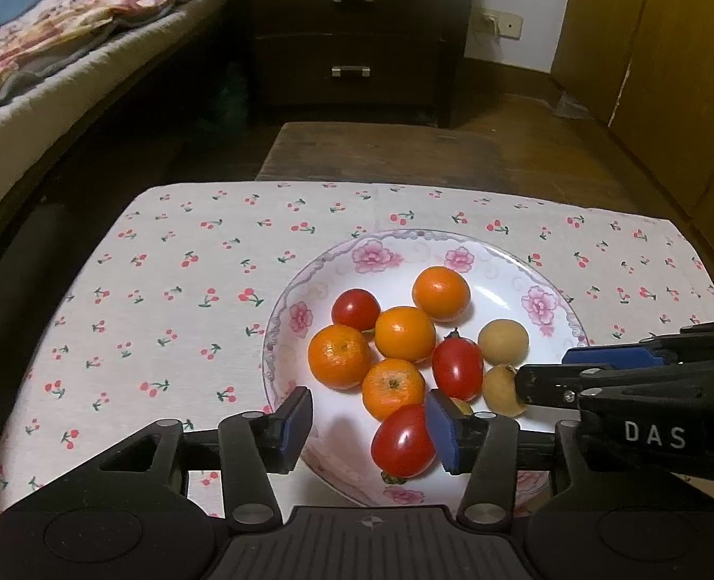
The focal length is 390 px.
Query: Guess how far the surface at x=465, y=524 is from the lens. Report lengths in millimetres. Reply in plain English.
Result: In camera coordinates, the surface at x=465, y=524 has a depth of 58 mm.
Query: Is the surface at x=412, y=212 at less than 490 mm from the camera?
Result: Yes
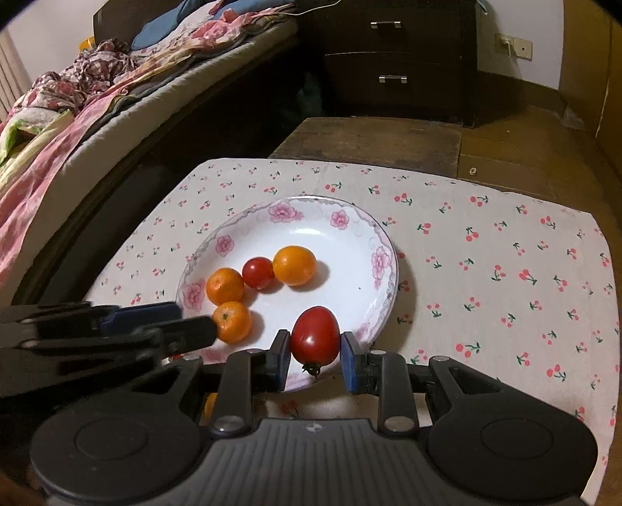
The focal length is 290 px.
Query: Guess how far the surface at x=486, y=115 is from the lens. Report lengths in millimetres. Reply in plain English.
Result: In camera coordinates, the surface at x=486, y=115 has a depth of 846 mm.
Query: Is the surface at x=489, y=52 at less than 530 mm from the camera?
Result: No
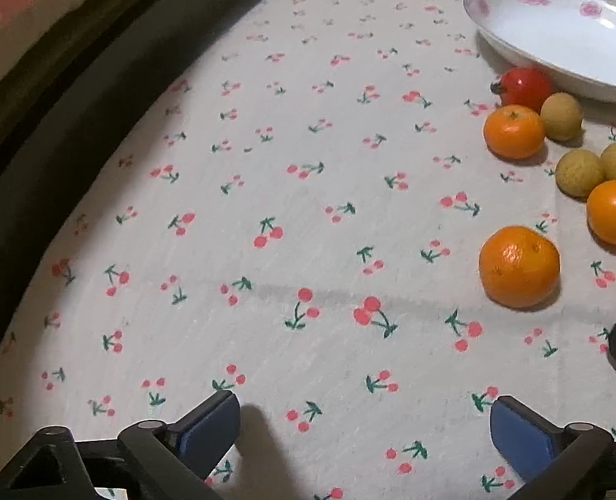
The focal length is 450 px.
Query: Guess how far the surface at x=490, y=85 is from the lens. Report lengths in millimetres. Reply in plain English.
Result: In camera coordinates, the surface at x=490, y=85 has a depth of 267 mm.
Query: Is the surface at x=598, y=252 at less than 370 mm from the camera?
Result: Yes
